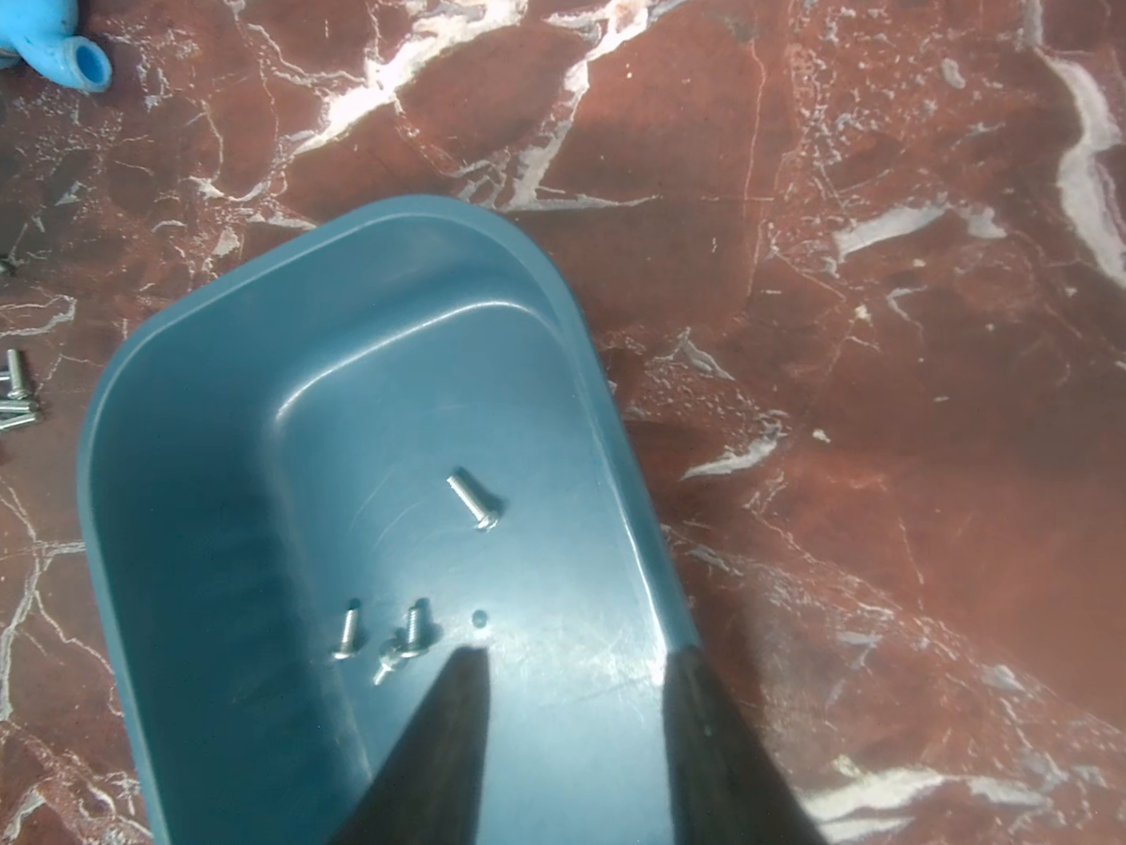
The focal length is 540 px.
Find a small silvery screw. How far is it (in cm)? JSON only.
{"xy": [487, 515], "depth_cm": 19.9}
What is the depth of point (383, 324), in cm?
20.8
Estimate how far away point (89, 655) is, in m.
0.25
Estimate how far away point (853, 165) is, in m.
0.18
